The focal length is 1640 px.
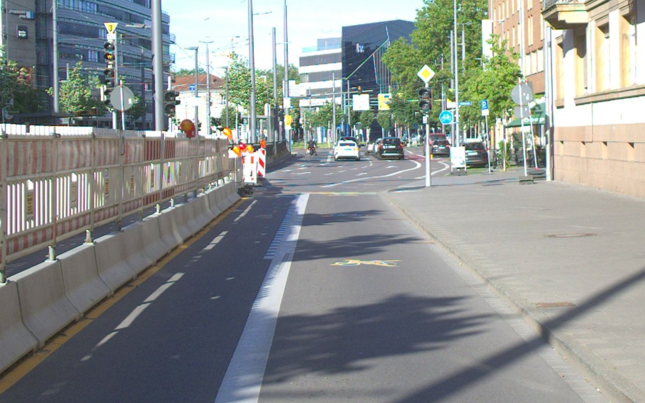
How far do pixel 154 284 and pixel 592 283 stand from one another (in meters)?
4.59

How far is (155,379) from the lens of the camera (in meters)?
10.6

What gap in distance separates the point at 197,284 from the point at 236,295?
4.05ft

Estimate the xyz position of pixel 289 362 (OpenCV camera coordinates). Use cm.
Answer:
(-22, 110, 1133)

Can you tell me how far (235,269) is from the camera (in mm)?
19561

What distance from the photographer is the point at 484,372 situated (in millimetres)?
11146

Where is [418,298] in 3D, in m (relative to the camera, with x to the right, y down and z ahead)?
(0.92, 0.93, 15.86)

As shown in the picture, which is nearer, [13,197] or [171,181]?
[13,197]

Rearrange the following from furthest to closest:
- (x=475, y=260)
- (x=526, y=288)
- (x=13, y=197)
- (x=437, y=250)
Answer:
(x=437, y=250), (x=475, y=260), (x=526, y=288), (x=13, y=197)

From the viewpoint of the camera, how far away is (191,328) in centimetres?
1344

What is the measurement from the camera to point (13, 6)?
44.1 m

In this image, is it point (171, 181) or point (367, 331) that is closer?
point (367, 331)

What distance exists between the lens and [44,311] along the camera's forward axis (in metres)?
12.3

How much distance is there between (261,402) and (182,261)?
10.7 m

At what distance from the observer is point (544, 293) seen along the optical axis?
15.7m

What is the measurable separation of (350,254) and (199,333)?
9120 millimetres

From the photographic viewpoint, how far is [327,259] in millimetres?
21119

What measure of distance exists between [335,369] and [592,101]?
33784 mm

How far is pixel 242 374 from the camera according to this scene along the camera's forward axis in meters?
10.9

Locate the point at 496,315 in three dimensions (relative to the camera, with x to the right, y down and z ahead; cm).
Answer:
(153, 100, 1451)

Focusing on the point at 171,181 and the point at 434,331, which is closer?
the point at 434,331

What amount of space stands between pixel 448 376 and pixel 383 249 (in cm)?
1241

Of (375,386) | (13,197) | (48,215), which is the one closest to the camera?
(375,386)
